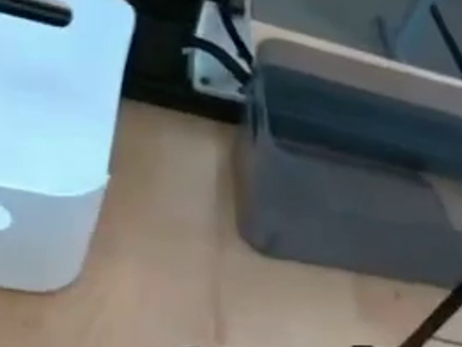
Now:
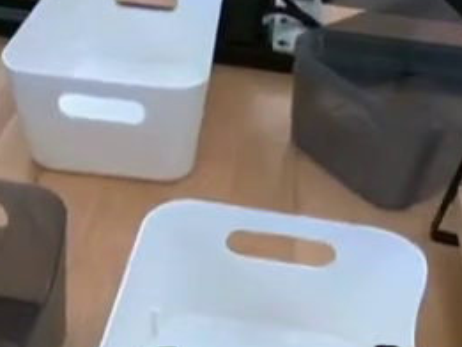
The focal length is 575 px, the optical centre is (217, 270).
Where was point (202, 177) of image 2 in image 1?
[95, 282]
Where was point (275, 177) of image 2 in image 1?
[197, 284]
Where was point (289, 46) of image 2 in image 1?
[214, 88]
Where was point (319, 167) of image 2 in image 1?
[246, 270]
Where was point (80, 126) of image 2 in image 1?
out of view
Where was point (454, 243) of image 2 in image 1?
out of view
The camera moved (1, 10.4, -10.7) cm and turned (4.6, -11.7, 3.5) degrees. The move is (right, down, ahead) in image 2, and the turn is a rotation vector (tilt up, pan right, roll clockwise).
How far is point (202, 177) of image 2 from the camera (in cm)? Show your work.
Match in image 1: (95, 282)
Lens distortion: small
With the camera's turn undone = (95, 282) rotated by (-4.6, 11.7, -3.5) degrees = (216, 331)
Parallax in y = 331 - 177 = 154 px
Pixels from centre = 331 - 270 = 61 px
Depth = (focal length * move down - pixels from centre * move ahead) / parallax = (575 * 10.4 - 61 * (-10.7)) / 154 = (5980 - (-652.7)) / 154 = 6632.7 / 154 = 43.1 cm
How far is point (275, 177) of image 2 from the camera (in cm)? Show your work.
Match in image 1: (197, 284)
Lens distortion: small
With the camera's turn undone = (197, 284) rotated by (-4.6, 11.7, -3.5) degrees = (318, 329)
Parallax in y = 329 - 177 = 152 px
Pixels from centre = 329 - 270 = 59 px
Depth = (focal length * move down - pixels from centre * move ahead) / parallax = (575 * 10.4 - 59 * (-10.7)) / 152 = (5980 - (-631.3)) / 152 = 6611.3 / 152 = 43.5 cm
